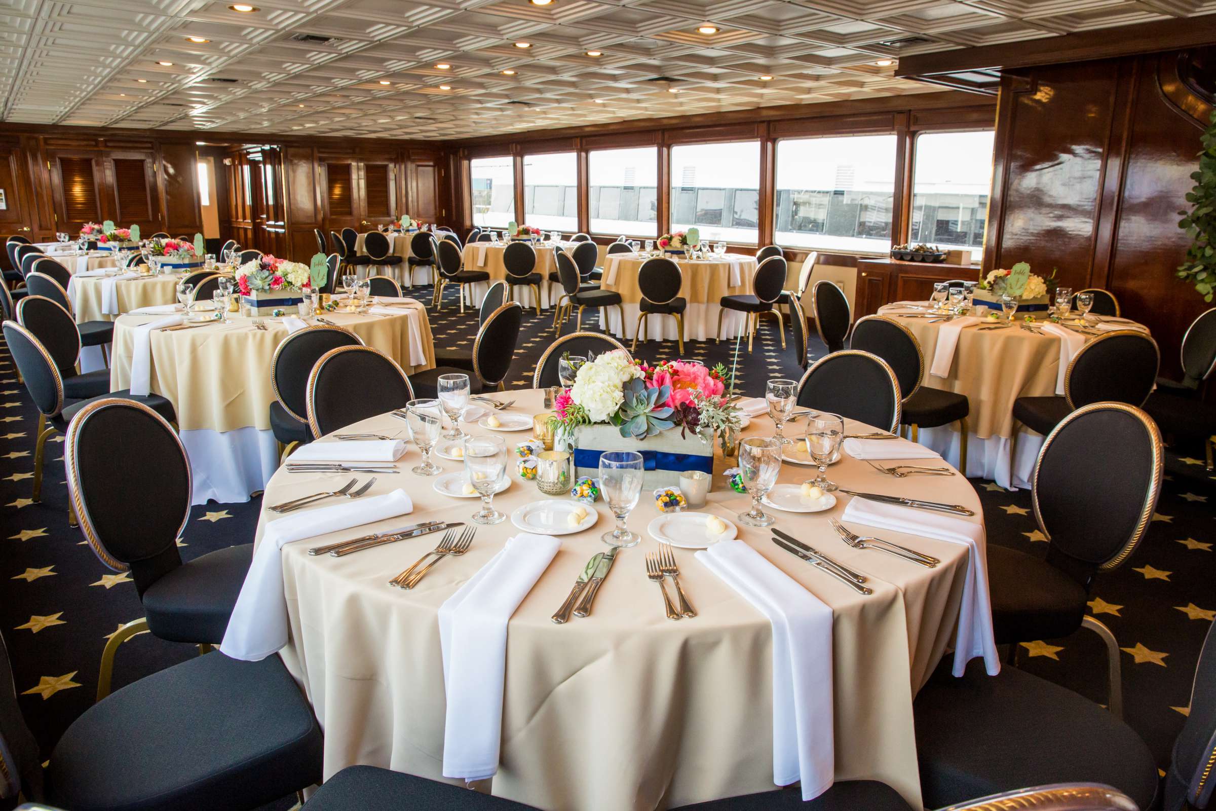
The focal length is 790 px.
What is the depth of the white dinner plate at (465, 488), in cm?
204.5
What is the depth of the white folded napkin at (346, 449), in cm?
227.1
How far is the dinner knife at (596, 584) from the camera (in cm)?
152.5
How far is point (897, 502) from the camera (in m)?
1.957
